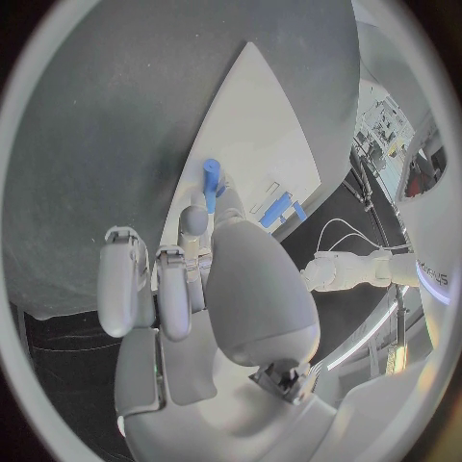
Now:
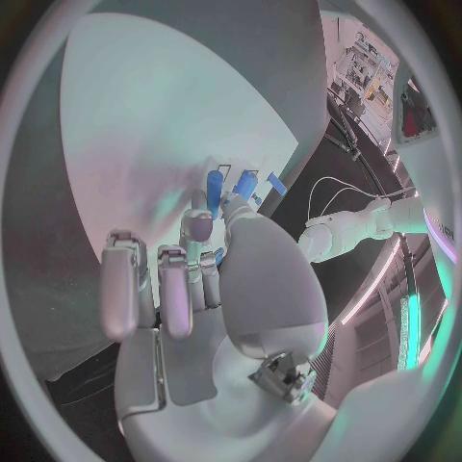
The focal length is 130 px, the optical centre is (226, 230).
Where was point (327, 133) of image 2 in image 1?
[346, 180]
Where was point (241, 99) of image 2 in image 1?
[296, 144]
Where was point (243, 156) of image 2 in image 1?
[285, 181]
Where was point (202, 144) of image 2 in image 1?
[269, 164]
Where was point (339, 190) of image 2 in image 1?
[348, 233]
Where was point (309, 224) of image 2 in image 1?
[317, 255]
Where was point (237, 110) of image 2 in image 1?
[292, 150]
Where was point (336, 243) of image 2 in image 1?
[338, 279]
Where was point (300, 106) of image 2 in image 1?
[329, 154]
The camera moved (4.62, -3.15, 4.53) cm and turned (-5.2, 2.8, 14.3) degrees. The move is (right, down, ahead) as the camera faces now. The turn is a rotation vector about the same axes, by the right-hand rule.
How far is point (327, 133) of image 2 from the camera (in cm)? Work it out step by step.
In image 1: (346, 180)
Lens distortion: too large to triangulate
Estimated depth ≈ 49.0 cm
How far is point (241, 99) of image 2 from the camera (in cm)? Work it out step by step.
In image 1: (296, 144)
Lens distortion: too large to triangulate
Estimated depth ≈ 9.1 cm
